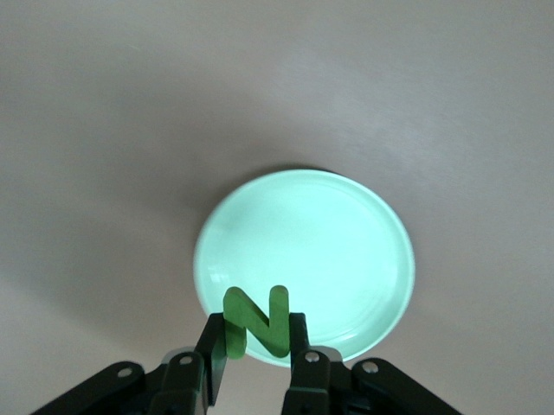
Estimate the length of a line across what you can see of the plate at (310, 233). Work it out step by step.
Physical size ~ 19.4 cm
Edge pixels: (205, 222), (411, 289)
Apparent size = sqrt((411 - 205)**2 + (289 - 222)**2) = 217 px
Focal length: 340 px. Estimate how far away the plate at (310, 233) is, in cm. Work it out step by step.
Distance = focal length * physical size / apparent size = 340 * 19.4 / 217 = 30.4 cm
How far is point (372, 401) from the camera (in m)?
0.100
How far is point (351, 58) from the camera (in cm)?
27.9
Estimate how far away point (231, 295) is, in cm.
14.9
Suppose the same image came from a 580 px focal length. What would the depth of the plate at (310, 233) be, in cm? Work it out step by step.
Distance = focal length * physical size / apparent size = 580 * 19.4 / 217 = 51.9 cm
